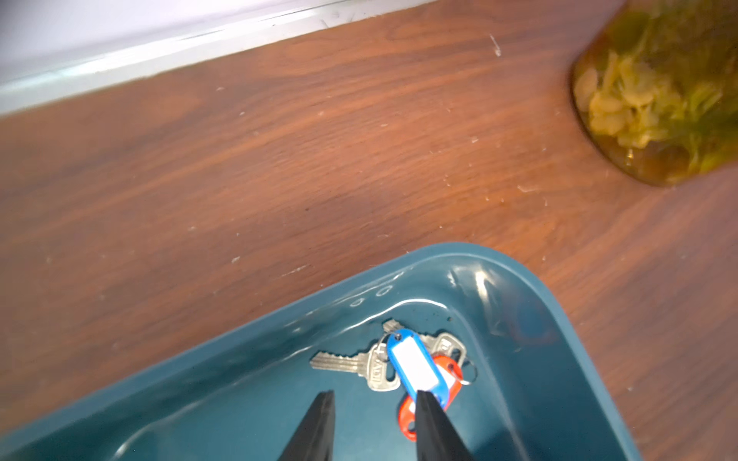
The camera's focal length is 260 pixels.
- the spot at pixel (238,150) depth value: 17.9cm
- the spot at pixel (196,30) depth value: 19.8cm
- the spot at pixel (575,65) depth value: 23.5cm
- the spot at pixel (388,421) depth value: 14.7cm
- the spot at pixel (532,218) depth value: 19.3cm
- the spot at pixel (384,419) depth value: 14.7cm
